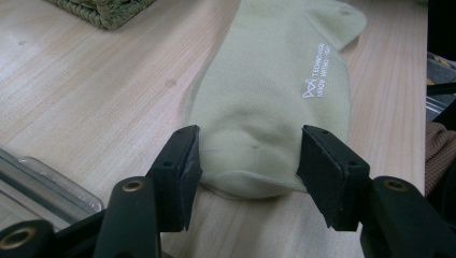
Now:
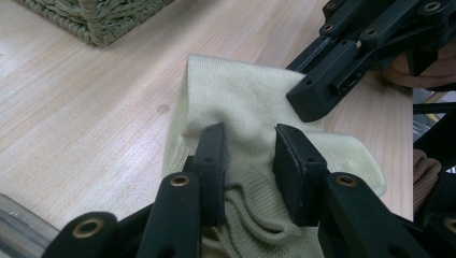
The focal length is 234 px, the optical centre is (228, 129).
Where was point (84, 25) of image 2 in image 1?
[94, 10]
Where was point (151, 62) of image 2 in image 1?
[158, 42]
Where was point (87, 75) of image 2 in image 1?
[100, 56]
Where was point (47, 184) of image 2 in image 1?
[70, 150]
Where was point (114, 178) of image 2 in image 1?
[128, 145]
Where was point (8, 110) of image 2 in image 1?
[33, 89]
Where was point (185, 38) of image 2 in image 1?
[189, 18]
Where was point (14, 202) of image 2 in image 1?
[43, 164]
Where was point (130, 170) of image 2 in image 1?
[142, 138]
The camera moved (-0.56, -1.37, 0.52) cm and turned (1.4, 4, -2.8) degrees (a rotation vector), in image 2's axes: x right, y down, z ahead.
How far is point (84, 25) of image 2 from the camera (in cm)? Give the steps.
Same point in image 1: (94, 10)
Lens distortion: small
Without the rotation = (94, 10) rotated by (-1.4, -4, 2.8) degrees = (79, 5)
Shift in y = 5 - 25 = -20 px
Pixels from centre = 5 - 129 = -124 px
Depth = (focal length · move down - pixels from centre · move ahead) / shift = (234 · (-1.37) - (-124) · 0.52) / (-20) = (-320.58 - (-64.48)) / (-20) = -256.1 / (-20) = 12.8 cm
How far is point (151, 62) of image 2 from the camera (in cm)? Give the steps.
Same point in image 1: (158, 42)
Lens distortion: small
Without the rotation = (158, 42) rotated by (-1.4, -4, 2.8) degrees = (145, 43)
Shift in y = 43 - 62 = -19 px
Pixels from centre = 43 - 129 = -86 px
Depth = (focal length · move down - pixels from centre · move ahead) / shift = (234 · (-1.37) - (-86) · 0.52) / (-19) = (-320.58 - (-44.72)) / (-19) = -275.86 / (-19) = 14.5 cm
